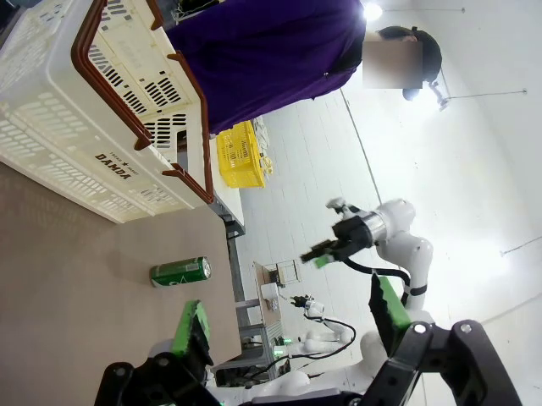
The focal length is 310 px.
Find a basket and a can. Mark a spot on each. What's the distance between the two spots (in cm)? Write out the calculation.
Basket: at (76, 143), depth ≈ 30.6 cm
Can: at (179, 271), depth ≈ 62.8 cm
Difference across the image ≈ 21.6 cm
Depth difference = 62.8 - 30.6 = 32.2 cm
Total distance = √(difference across the image² + depth difference²) = √(21.6² + 32.2²) = 38.8 cm
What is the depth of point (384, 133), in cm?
438.3
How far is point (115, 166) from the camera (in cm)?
37.1
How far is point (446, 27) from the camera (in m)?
4.411
